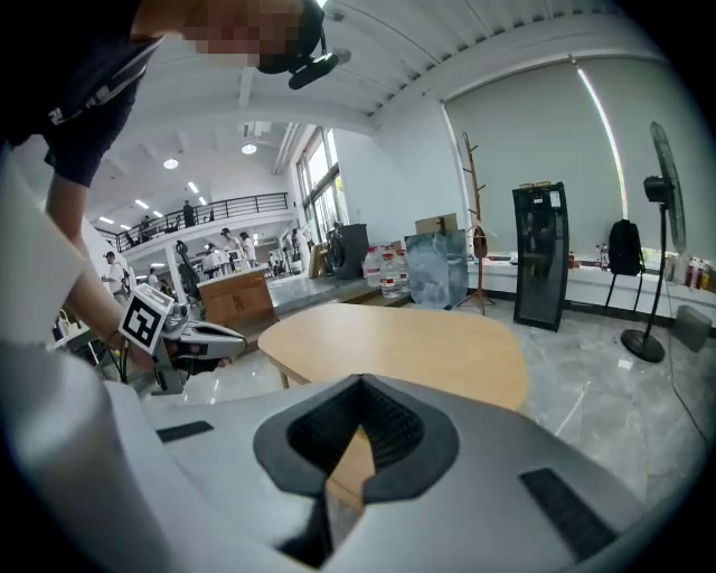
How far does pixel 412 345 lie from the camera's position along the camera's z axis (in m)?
0.479

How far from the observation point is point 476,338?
0.434 m

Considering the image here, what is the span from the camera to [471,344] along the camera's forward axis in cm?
41.5

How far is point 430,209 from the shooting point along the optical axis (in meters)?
2.005

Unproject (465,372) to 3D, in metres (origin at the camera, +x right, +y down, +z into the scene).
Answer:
(0.242, 0.183, 0.328)

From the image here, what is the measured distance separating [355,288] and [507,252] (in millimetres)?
1974

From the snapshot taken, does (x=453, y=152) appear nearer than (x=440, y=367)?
No

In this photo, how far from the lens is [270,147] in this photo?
5288 mm

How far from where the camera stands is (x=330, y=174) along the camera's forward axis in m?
3.969

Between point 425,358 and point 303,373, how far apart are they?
0.335m

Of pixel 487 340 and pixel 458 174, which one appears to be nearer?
pixel 487 340

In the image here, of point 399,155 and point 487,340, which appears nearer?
point 487,340

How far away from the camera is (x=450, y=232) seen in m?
1.493

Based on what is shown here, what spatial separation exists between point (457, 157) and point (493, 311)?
1803 millimetres

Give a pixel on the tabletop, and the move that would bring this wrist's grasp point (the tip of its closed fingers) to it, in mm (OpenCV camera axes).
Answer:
(402, 347), offset (132, 113, 375)

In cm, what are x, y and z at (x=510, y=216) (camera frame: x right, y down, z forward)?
(164.4, -82.2, 139.0)

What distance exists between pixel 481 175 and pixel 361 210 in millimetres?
2166

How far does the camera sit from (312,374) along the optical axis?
0.426 metres
